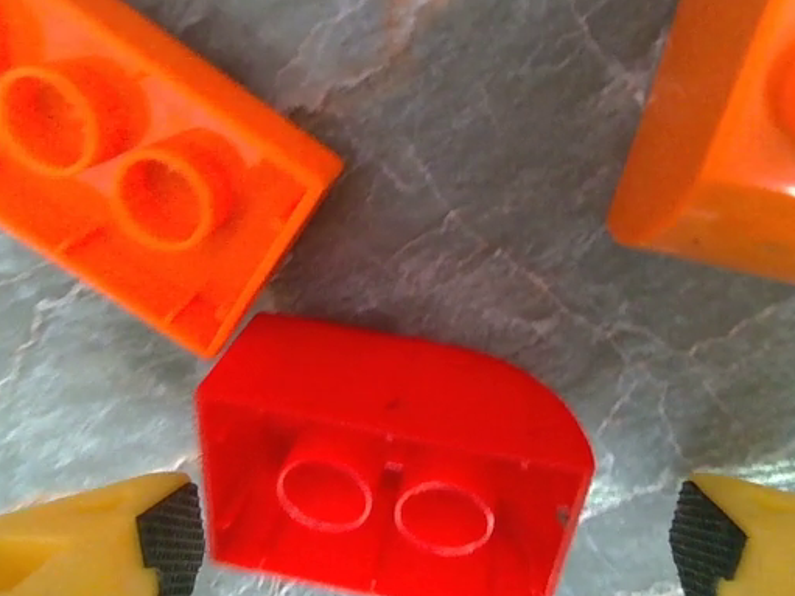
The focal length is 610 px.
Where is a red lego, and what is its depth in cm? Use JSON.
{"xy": [405, 470], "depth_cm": 8.0}
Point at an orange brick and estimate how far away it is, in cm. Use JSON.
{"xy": [83, 129], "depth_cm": 7.5}
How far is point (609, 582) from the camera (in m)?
0.11
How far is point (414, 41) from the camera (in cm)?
7.3
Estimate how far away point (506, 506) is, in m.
0.08
